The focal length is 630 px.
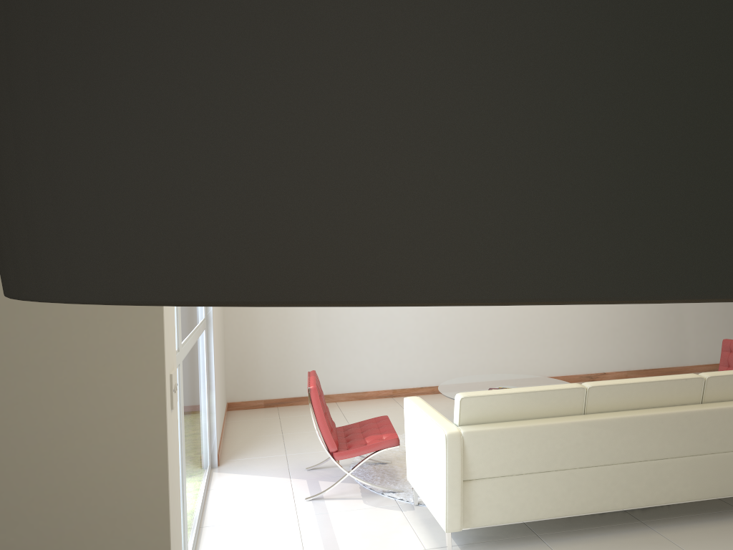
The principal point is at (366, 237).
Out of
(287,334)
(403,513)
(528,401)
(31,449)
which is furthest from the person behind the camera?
(287,334)

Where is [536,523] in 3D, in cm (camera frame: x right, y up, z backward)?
(108, -181, -401)

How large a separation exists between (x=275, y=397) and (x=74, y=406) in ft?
19.7

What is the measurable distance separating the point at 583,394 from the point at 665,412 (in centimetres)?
51

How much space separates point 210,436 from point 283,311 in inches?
95.1

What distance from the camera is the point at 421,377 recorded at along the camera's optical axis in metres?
7.88

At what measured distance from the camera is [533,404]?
367cm

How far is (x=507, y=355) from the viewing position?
8.10 m

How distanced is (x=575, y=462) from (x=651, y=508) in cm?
95

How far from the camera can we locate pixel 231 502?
15.0 feet

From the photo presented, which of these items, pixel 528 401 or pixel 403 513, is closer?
pixel 528 401

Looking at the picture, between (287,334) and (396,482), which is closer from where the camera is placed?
(396,482)

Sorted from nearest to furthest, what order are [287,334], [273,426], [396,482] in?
1. [396,482]
2. [273,426]
3. [287,334]

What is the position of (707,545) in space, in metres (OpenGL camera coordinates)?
(1.95, -1.76, -3.62)

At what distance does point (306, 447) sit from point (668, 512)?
306 centimetres

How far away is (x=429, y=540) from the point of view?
3830 millimetres

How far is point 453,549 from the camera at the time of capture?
369 centimetres

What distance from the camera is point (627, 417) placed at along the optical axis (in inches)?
145

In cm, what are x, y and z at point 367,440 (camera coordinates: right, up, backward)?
(1, -152, -474)

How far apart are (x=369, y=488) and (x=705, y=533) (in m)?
2.22

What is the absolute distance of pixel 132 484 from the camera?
1.76 metres

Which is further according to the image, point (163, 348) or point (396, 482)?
point (396, 482)

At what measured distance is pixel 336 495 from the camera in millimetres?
4628
